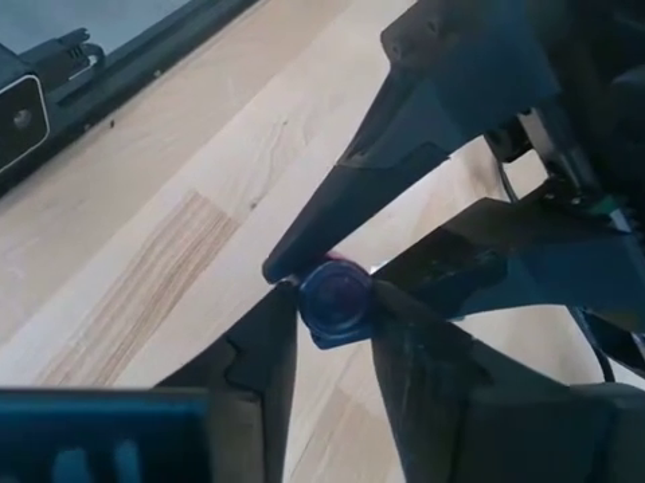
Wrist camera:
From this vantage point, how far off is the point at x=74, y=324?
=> Its depth is about 18.9 cm.
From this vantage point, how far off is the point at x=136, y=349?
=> Its depth is about 19.7 cm.
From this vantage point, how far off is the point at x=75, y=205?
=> Its depth is about 20.9 cm.
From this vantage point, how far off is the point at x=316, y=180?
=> Its depth is about 28.3 cm.
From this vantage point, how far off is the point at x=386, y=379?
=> Its depth is about 9.3 cm.
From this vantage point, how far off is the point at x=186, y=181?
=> Its depth is about 24.2 cm.
